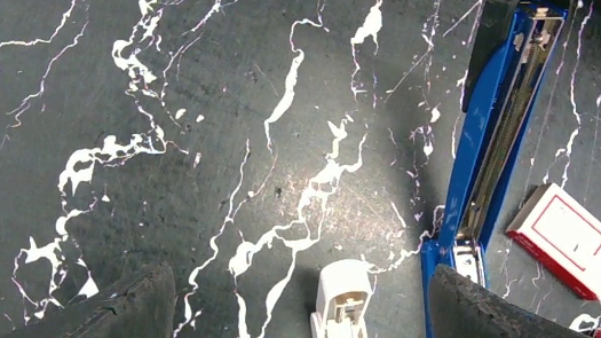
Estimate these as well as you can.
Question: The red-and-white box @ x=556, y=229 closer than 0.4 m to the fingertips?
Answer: Yes

